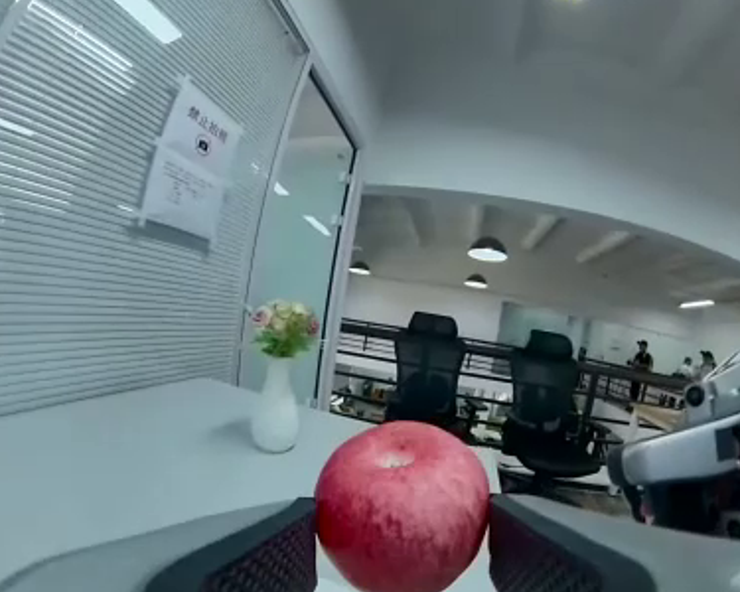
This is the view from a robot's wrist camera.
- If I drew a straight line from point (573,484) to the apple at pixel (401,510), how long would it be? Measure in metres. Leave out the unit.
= 2.42
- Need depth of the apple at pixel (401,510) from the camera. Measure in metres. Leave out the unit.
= 0.07
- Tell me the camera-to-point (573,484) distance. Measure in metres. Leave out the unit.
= 1.55
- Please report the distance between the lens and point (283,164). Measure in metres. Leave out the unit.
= 1.54
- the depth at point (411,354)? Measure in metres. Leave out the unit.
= 2.12
